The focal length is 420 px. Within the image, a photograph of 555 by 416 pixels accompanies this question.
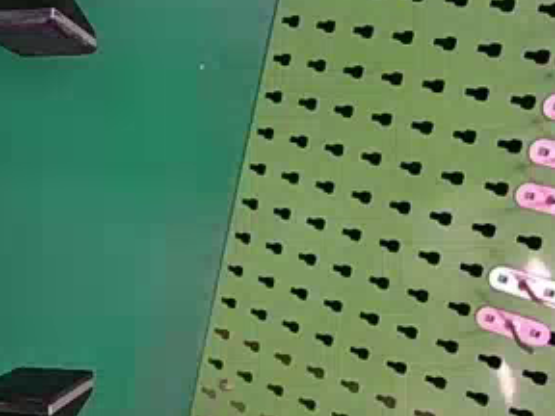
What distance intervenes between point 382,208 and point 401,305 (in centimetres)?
13.1

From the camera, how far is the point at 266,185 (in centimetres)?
61.0

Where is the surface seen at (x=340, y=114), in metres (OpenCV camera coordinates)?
(0.085, -0.126, 0.559)

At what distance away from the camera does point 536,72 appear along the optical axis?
465mm

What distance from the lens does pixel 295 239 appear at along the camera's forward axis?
0.598 metres

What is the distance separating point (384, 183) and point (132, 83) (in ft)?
1.069

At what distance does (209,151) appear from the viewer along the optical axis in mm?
532

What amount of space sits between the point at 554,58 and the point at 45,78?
1.676 feet

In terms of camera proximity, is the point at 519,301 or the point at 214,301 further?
the point at 214,301

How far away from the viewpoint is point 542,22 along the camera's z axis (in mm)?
459

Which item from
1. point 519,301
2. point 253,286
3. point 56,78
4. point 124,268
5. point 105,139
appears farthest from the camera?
point 253,286

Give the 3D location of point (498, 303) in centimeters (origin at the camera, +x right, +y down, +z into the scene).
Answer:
(27.2, 11.8, 49.7)

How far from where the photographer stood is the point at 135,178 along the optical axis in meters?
0.419

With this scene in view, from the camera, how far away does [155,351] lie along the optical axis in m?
0.540

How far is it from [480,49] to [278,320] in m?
0.456

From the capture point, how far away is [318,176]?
1.892 feet

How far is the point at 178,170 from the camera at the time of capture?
48.2 cm

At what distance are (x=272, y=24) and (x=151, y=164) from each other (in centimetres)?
29.1

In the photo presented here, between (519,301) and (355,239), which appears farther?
(355,239)

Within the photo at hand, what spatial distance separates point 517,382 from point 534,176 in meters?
0.254

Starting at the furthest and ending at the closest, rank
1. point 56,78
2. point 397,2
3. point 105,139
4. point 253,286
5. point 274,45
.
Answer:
point 253,286
point 274,45
point 397,2
point 105,139
point 56,78

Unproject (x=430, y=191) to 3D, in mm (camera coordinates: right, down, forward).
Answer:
(195, -21, 520)

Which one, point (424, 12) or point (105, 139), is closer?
point (105, 139)
